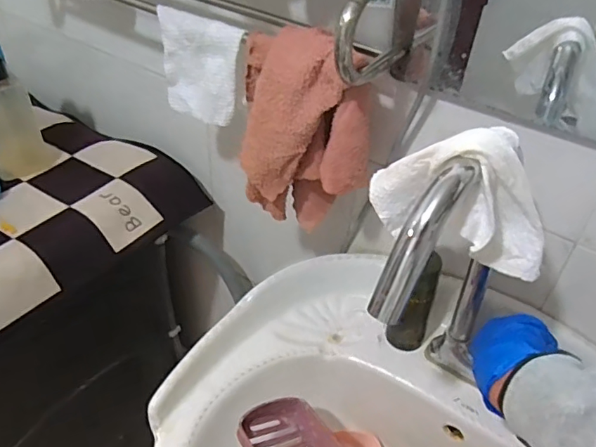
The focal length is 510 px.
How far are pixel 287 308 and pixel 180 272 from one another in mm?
388

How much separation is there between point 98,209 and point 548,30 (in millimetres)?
578

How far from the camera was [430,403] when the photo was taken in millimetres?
569

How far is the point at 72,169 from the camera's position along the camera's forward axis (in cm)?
73.4

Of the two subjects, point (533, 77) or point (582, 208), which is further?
point (533, 77)

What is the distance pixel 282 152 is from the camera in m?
0.50

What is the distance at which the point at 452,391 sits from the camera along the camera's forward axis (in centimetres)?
57.0

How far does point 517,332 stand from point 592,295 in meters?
0.14

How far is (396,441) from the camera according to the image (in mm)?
637

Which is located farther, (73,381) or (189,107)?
(73,381)

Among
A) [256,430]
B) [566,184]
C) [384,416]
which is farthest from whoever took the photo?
[384,416]

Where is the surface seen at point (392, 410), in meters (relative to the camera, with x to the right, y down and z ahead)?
(0.114, 0.224, 0.613)

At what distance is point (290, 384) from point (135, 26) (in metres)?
0.53

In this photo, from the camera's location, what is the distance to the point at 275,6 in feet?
1.89

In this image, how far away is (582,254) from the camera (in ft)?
1.68

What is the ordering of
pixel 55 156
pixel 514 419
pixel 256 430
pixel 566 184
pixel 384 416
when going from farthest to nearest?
pixel 55 156 > pixel 384 416 > pixel 256 430 > pixel 566 184 > pixel 514 419

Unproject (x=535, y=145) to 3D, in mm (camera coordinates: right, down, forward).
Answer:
(223, -73, 477)

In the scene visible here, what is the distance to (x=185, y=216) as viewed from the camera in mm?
747

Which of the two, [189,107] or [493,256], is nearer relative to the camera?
[493,256]

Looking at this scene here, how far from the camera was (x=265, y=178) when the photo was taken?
0.52 m

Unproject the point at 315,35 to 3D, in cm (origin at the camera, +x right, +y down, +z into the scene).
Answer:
(1.5, -16.7, 45.2)

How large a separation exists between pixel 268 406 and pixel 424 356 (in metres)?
0.19

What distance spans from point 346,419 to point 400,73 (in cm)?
43.3
